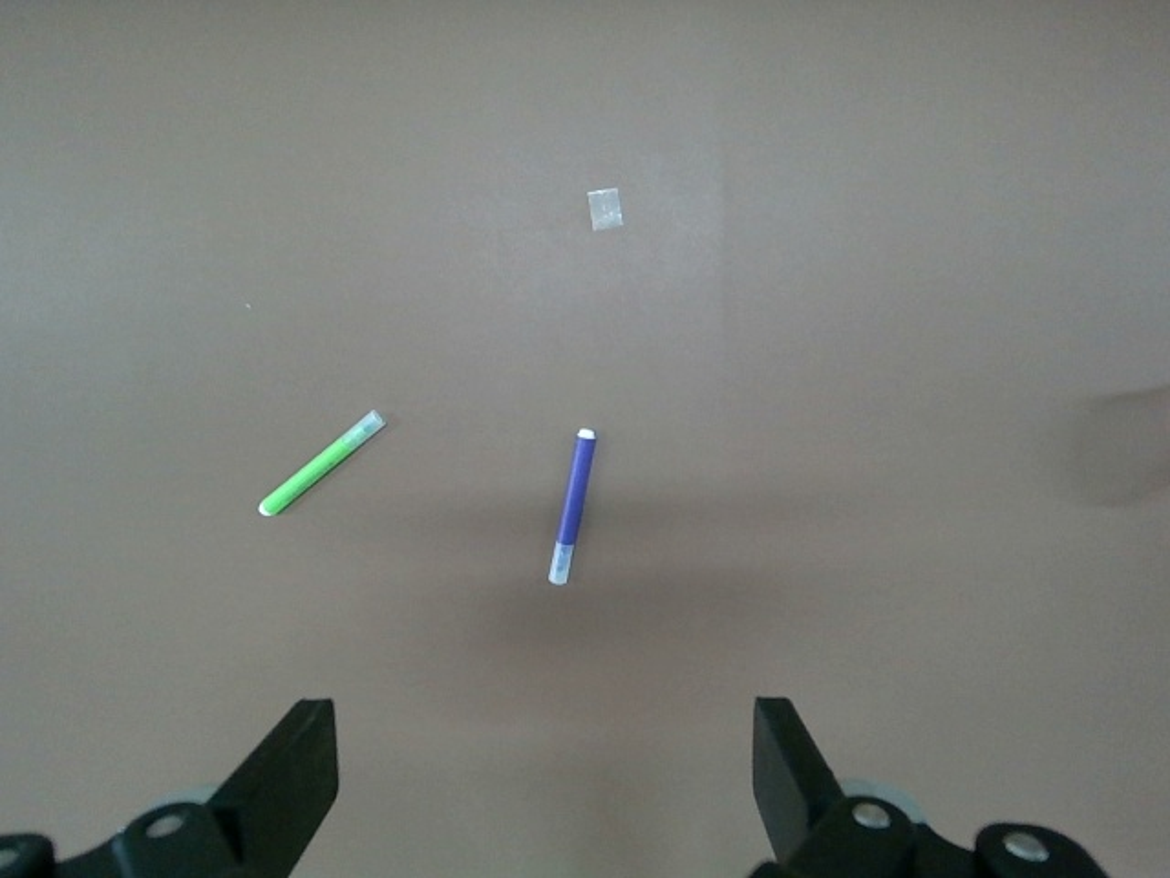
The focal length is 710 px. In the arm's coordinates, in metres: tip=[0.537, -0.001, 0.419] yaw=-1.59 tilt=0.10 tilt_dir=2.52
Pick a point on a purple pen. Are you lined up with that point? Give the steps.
Purple pen: at (582, 456)
Where the gripper would land: (609, 433)
Offset right in the picture ~ -0.022 m
Offset up in the picture ~ -0.017 m
Picture right, in the arm's axes = (cos(yaw), sin(yaw)) = (cos(-1.59), sin(-1.59)) = (-0.019, -1.000)
Picture up, in the arm's axes = (-sin(yaw), cos(yaw)) = (1.000, -0.019)
Move = offset right * picture right + offset up * picture up = -0.022 * (-0.019, -1.000) + (-0.017) * (1.000, -0.019) = (-0.017, 0.022) m
Target = tip + move = (0.537, -0.001) + (-0.017, 0.022) = (0.520, 0.021) m
Length of the move = sqrt((-0.017)**2 + 0.022**2) = 0.028 m
Lined up (within 0.02 m)? 0.028 >= 0.02, so no
